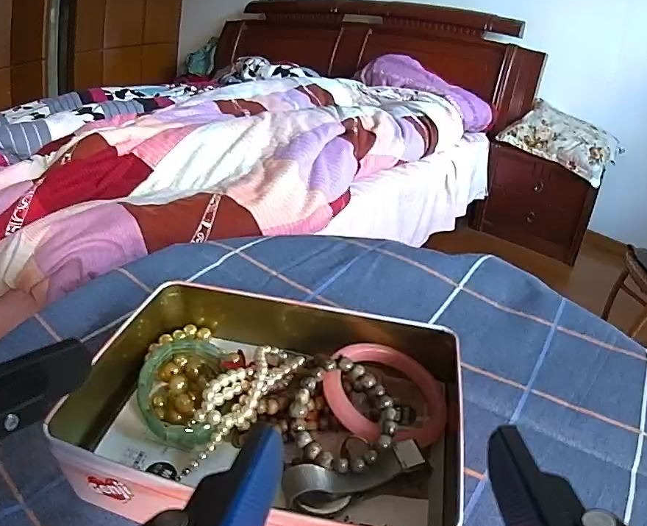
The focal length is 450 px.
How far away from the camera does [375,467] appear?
8.12 inches

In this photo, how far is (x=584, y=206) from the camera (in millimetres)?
1718

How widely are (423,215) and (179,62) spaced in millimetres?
2849

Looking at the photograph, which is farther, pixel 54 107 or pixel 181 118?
pixel 54 107

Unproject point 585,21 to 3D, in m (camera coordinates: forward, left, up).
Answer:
(1.716, -1.222, 1.246)

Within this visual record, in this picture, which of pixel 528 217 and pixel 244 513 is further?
pixel 528 217

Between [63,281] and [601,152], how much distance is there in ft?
6.55

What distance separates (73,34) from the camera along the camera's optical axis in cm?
247.9

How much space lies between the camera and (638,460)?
0.707 ft

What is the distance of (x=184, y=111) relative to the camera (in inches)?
41.73

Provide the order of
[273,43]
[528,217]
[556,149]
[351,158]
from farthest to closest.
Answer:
1. [273,43]
2. [528,217]
3. [556,149]
4. [351,158]

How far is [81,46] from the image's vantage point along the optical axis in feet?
8.39

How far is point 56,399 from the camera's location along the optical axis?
0.11 meters

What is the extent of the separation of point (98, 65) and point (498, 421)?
341.6cm

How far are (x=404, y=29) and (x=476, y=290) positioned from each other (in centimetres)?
217.6

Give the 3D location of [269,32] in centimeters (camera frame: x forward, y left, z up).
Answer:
(258.1, 37.3, 145.9)

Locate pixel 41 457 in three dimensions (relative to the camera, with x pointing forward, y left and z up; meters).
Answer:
(0.204, 0.166, -0.103)

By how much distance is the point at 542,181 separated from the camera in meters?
1.81

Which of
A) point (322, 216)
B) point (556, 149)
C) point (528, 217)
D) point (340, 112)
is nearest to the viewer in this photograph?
point (322, 216)

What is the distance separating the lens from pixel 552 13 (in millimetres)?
1799

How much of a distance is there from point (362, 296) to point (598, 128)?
2.03 metres

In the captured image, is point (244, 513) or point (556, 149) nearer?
point (244, 513)

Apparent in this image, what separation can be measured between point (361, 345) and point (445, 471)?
94mm
